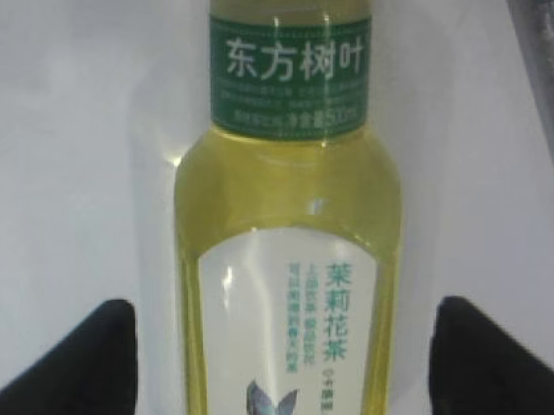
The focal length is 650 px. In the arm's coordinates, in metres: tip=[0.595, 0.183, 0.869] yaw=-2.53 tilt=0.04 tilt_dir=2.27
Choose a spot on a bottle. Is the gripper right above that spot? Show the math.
Bottle: at (288, 196)
Going straight down, the gripper lands at: (283, 242)
Gap right in the picture ~ 0.000 m
Gap up in the picture ~ 0.009 m
Picture right, in the arm's axes = (cos(yaw), sin(yaw)) = (cos(-2.53), sin(-2.53)) = (-0.819, -0.574)
Picture up, in the arm's axes = (-sin(yaw), cos(yaw)) = (0.574, -0.819)
Move = gap right * picture right + gap up * picture up = 0.000 * (-0.819, -0.574) + 0.009 * (0.574, -0.819) = (0.005, -0.007) m
Goal = tip + move = (0.595, 0.183) + (0.005, -0.007) = (0.600, 0.176) m
Distance to move = sqrt(0.005**2 + (-0.007)**2) = 0.009 m
Lined up (within 0.02 m)? 0.009 < 0.02, so yes
